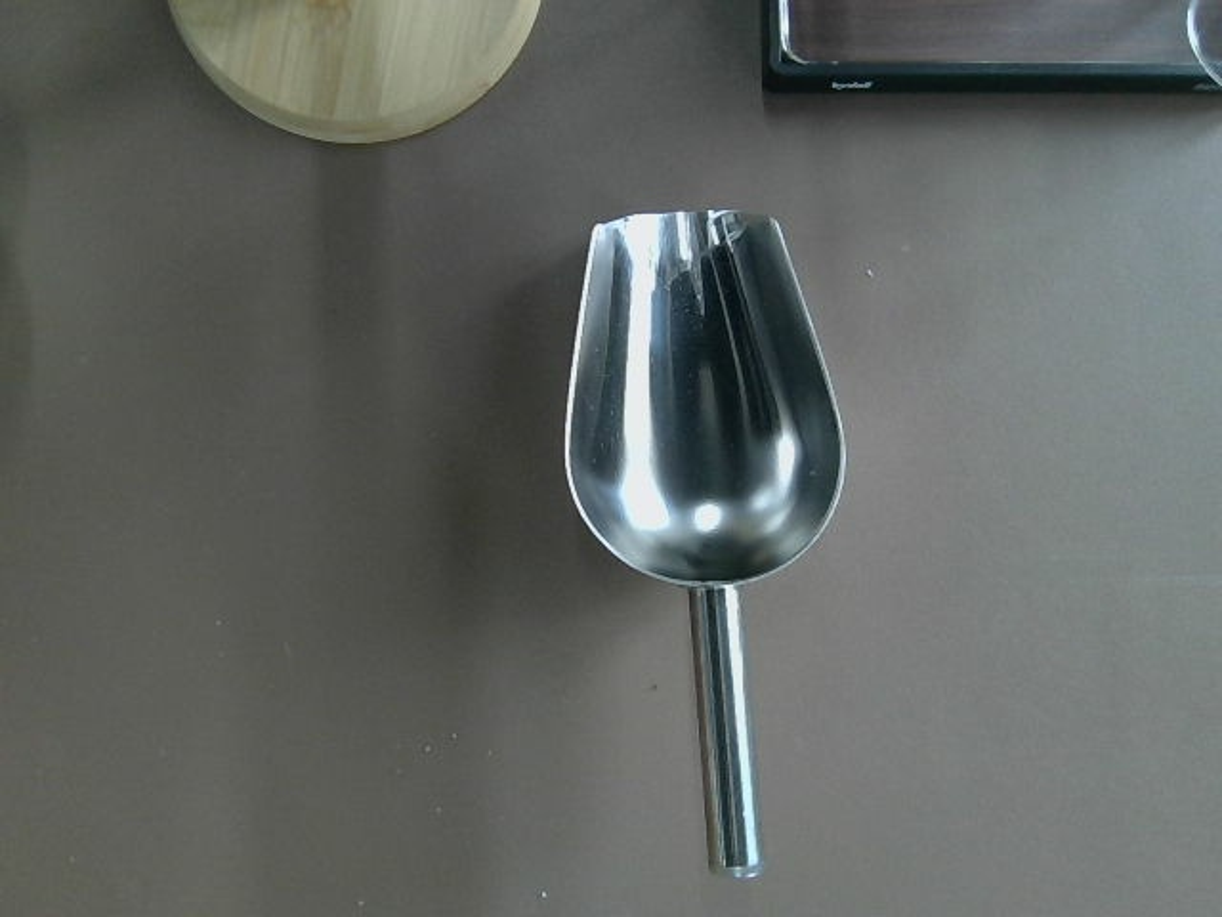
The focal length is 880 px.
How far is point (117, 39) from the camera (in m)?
0.348
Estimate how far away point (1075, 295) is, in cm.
34.9
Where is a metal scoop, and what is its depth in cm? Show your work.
Position in the image: (705, 423)
Edge pixels: (705, 211), (705, 816)
Span in pixels = 816 − 211 = 605 px
Physical span ≈ 21.7 cm
Depth = focal length × physical span ÷ span in pixels = 880 × 21.7 ÷ 605 = 31.6 cm
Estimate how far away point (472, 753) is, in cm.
34.2
